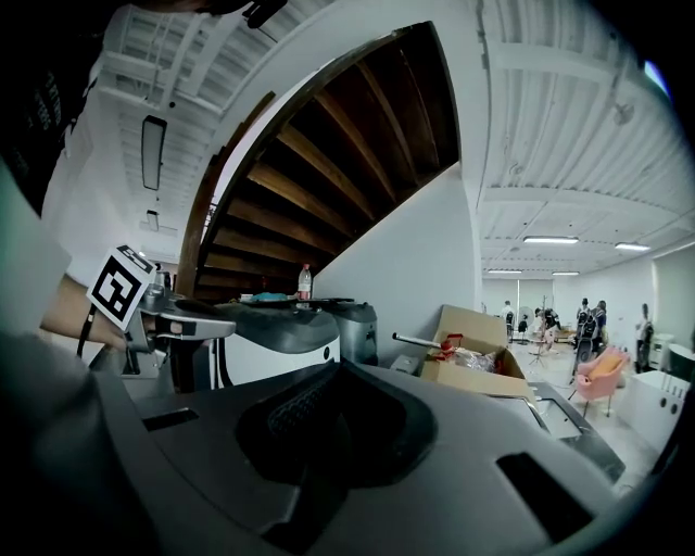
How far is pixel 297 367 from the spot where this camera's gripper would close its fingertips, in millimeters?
468

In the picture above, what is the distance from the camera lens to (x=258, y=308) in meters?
0.601

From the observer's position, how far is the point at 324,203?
126.8 centimetres

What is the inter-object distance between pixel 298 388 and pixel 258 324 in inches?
19.83

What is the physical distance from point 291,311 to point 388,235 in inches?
50.59

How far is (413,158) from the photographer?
1.185 meters

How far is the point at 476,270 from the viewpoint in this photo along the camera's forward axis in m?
1.212

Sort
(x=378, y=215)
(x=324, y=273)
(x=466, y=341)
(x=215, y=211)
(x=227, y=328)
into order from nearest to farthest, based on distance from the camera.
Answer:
(x=227, y=328) < (x=215, y=211) < (x=466, y=341) < (x=378, y=215) < (x=324, y=273)

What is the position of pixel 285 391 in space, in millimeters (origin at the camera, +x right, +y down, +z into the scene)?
(-27, 51, 65)

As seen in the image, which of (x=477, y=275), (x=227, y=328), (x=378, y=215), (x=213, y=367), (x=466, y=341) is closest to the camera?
(x=227, y=328)

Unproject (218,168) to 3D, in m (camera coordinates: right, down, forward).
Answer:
(-0.963, -0.869, 0.925)

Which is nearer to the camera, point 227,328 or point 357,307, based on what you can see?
point 227,328

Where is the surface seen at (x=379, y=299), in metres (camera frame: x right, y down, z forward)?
(0.354, 0.177, 1.596)

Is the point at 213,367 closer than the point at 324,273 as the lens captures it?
Yes

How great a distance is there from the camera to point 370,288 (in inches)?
64.91

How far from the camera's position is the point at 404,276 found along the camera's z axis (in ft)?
4.888

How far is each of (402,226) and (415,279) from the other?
1.759ft

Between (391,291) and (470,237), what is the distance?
891mm

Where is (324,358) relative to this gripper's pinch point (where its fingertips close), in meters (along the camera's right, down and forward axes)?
(-0.071, 0.254, 0.503)

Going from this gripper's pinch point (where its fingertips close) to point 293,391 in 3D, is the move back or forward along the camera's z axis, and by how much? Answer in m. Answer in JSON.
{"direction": "back", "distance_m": 0.039}

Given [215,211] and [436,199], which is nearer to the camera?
[215,211]

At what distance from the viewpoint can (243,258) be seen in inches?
53.82

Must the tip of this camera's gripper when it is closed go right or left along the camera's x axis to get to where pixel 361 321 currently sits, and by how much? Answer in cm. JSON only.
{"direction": "right", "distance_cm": 12.9}

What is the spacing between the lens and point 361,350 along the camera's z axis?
3.640ft

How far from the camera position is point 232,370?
450mm

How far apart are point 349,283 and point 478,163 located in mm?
1733

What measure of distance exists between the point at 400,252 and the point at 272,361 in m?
1.413
